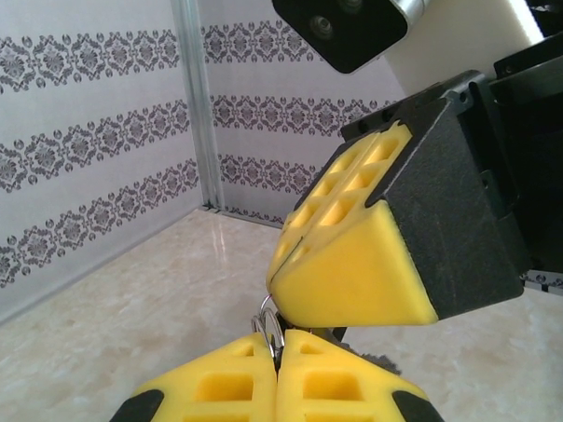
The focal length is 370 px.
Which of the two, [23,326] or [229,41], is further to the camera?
[229,41]

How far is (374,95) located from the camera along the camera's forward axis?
625 millimetres

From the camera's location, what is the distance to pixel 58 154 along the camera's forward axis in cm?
58.3

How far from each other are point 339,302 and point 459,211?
38 millimetres

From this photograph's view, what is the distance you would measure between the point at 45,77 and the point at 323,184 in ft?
1.95

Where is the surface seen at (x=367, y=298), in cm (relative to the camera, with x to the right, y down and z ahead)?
(2.2, 2.2, 9.3)

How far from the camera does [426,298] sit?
8.9 centimetres

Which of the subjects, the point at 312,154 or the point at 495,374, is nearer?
the point at 495,374

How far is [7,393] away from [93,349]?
96mm

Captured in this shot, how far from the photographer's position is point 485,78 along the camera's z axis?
10.5 centimetres

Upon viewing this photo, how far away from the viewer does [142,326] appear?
0.50 m

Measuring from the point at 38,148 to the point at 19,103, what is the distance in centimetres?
6.8

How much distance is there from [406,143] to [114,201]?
2.247 feet

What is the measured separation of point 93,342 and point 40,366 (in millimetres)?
64

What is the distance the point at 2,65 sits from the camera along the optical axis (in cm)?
49.8

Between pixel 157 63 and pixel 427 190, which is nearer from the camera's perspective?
pixel 427 190

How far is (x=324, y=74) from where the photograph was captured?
25.74 inches

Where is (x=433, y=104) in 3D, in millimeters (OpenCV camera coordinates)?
(42, -29, 101)

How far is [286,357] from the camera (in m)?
0.08

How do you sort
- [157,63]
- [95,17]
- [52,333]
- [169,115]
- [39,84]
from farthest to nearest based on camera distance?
[169,115]
[157,63]
[95,17]
[39,84]
[52,333]

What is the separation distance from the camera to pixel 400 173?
87mm

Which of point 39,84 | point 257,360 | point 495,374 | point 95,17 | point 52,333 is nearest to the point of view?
point 257,360

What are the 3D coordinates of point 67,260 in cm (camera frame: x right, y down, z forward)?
(-37.1, 8.6, 62.3)
